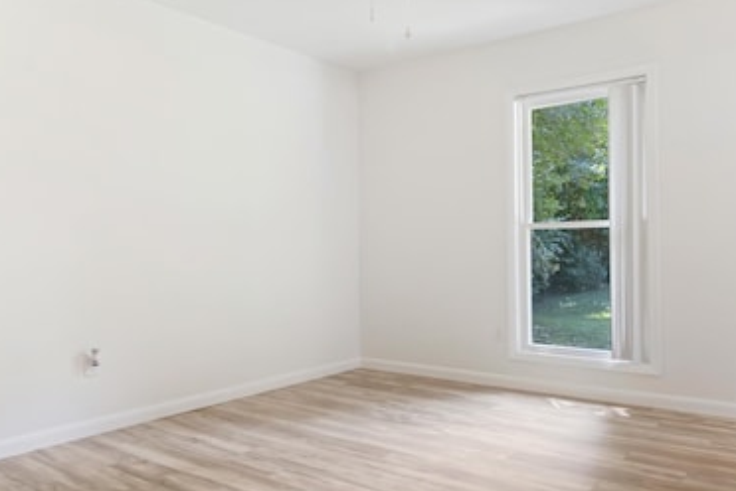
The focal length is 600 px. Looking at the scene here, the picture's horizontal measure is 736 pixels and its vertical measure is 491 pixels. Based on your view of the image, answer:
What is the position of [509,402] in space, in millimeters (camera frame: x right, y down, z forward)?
(1000, 1111, 4166)

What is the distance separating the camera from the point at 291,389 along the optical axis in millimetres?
4754

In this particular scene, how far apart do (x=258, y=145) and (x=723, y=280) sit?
3.41m

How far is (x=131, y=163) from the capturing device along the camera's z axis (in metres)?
3.88

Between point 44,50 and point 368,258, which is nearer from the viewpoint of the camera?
point 44,50

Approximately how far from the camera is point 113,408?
3760 millimetres

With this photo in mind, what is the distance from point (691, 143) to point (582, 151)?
0.79m

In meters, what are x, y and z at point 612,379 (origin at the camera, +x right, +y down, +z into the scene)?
(1.73, 0.95, 4.16)

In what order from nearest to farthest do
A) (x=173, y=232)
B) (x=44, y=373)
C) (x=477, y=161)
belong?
1. (x=44, y=373)
2. (x=173, y=232)
3. (x=477, y=161)

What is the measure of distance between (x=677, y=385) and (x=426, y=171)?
254 cm

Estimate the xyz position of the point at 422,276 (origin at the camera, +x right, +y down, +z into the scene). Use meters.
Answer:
(0.48, 0.27, 5.17)

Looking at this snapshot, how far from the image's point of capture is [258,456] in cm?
323

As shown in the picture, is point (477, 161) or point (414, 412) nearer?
point (414, 412)

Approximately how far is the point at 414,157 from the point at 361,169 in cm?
59

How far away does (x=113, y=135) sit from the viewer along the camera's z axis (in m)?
3.78

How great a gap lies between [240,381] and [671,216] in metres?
3.27

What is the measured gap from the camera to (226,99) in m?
4.47

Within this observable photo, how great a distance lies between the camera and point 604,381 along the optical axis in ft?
13.8

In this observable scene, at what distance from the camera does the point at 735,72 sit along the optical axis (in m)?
3.69

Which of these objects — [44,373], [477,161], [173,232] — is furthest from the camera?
[477,161]

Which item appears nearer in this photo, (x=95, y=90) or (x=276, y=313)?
(x=95, y=90)

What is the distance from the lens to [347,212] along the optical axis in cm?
549

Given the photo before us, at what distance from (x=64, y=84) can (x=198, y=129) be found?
3.04 feet
